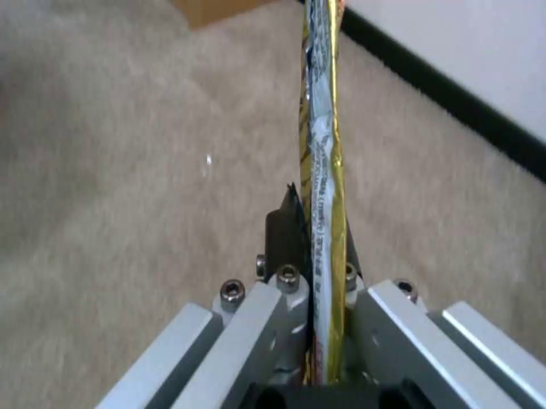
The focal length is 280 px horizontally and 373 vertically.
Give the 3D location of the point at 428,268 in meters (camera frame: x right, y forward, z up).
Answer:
(0.215, 0.383, -0.064)

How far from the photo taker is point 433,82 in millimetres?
591

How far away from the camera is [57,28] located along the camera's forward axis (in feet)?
1.622

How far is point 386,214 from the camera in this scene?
418 millimetres

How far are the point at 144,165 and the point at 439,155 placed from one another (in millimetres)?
509

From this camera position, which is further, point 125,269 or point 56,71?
point 56,71

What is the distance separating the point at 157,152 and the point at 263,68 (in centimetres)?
26.0

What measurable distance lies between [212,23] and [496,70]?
1.864 feet

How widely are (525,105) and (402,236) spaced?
13.25 inches

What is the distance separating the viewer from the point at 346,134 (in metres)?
0.494

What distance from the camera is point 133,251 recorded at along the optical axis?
0.319 m

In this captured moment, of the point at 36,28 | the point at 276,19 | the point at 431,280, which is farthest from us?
the point at 276,19

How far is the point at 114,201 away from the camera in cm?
34.6

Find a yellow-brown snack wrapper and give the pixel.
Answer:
[321,170]

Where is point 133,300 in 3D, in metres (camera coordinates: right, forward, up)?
(-0.149, 0.293, -0.075)

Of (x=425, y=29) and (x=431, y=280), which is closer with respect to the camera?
(x=431, y=280)

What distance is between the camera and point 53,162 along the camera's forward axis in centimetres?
35.7

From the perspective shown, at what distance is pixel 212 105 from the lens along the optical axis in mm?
467
